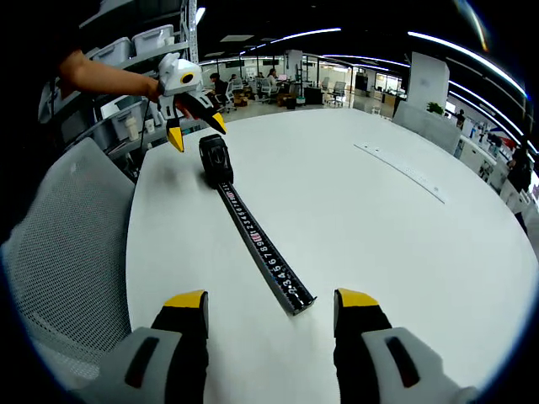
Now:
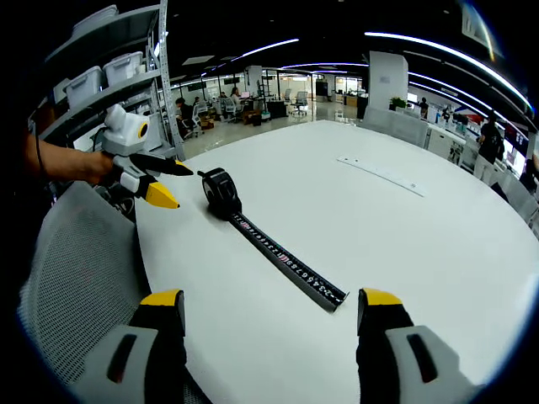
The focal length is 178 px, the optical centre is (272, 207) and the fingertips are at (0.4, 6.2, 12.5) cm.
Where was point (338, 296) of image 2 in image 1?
[304, 298]
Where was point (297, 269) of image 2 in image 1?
[266, 253]
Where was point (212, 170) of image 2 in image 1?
[210, 136]
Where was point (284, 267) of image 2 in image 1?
[252, 247]
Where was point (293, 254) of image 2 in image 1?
[267, 235]
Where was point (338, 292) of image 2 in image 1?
[304, 293]
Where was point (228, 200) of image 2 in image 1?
[218, 167]
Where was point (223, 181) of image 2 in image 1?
[215, 147]
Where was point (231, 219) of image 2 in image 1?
[218, 187]
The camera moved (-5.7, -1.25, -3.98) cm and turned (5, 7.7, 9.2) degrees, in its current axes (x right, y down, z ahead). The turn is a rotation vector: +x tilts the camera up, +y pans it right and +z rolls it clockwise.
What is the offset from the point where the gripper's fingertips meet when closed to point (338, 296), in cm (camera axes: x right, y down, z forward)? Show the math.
Match in image 1: (304, 298)
Lens distortion: too large to triangulate
Depth by eye ≈ 19.0 cm
Right of the camera ≈ 8.2 cm
Down from the camera ≈ 11.0 cm
Offset = (right, down, depth) - fingertips = (8.2, 11.0, 19.0) - (0.4, 6.2, 12.5) = (7.8, 4.8, 6.5) cm
Between the fingers? no
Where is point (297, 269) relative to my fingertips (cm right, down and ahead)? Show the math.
Match in image 1: (266, 253)
Lens distortion: small
Without the rotation = (266, 253) rotated by (-5, -7.7, -9.2) degrees = (250, 273)
Shift in x = 250 - 297 = -47 px
Pixels from centre = 250 - 272 = -22 px
Depth = (focal length · move right - pixels from centre · move ahead) / shift = (178 · (-5.7) - (-22) · (-3.98)) / (-47) = (-1014.6 - 87.56) / (-47) = -1102.16 / (-47) = 23.5 cm
Right of the camera ≈ 3.4 cm
Down from the camera ≈ 8.6 cm
Offset = (right, down, depth) - fingertips = (3.4, 8.6, 23.5) - (0.4, 6.2, 12.5) = (3.0, 2.4, 11.0) cm
Between the fingers? no
